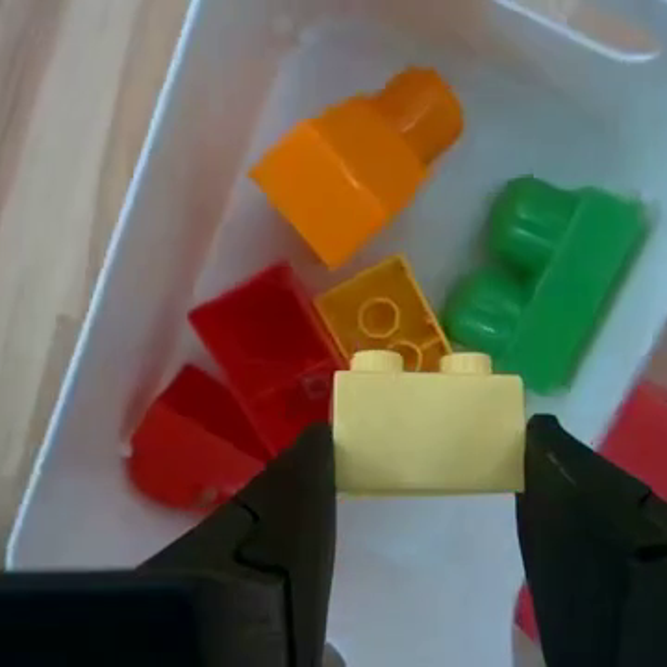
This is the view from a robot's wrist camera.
Hey, quick one: is the orange block at 341,173 or the pale yellow block at 427,427 the smaller object in real life? the pale yellow block
The orange block at 341,173 remains still. In the picture, must the pale yellow block at 427,427 travel down or up to get to it? up
In the picture, would the orange block at 341,173 be moved right or left to get to the green block at 527,304? right
